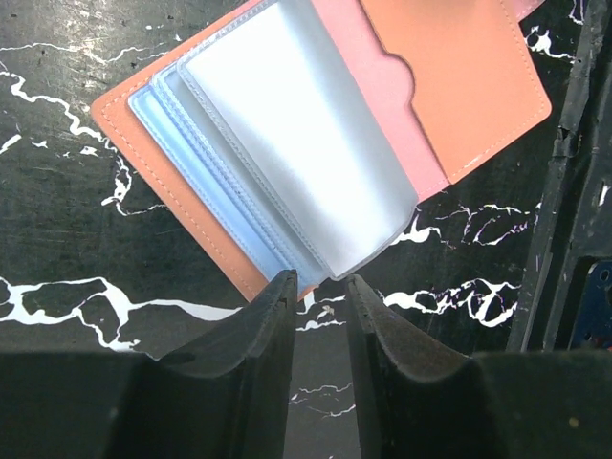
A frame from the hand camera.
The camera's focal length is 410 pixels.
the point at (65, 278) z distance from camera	14.9 cm
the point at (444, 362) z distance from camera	7.0 cm
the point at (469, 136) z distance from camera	17.6 cm
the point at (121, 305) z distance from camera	15.8 cm
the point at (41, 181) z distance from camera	14.0 cm
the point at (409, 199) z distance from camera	16.6 cm
